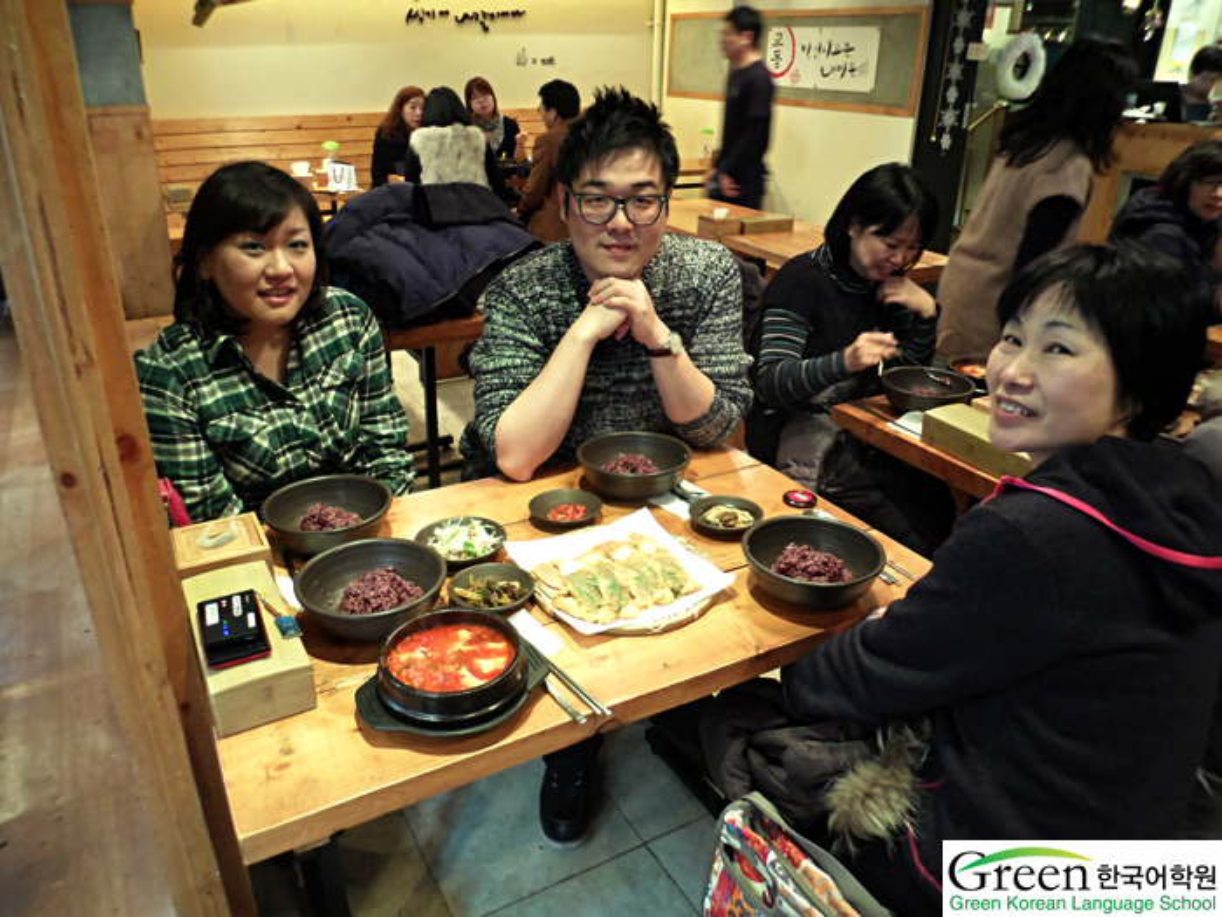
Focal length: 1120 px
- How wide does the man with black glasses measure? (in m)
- 0.39 m
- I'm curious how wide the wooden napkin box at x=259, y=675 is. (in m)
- 0.11 m
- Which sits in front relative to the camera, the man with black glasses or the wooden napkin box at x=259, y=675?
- The wooden napkin box
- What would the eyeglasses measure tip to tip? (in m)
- 0.14 m
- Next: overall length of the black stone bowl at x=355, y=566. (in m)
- 0.18 m
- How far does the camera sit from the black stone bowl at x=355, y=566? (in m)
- 1.38 m
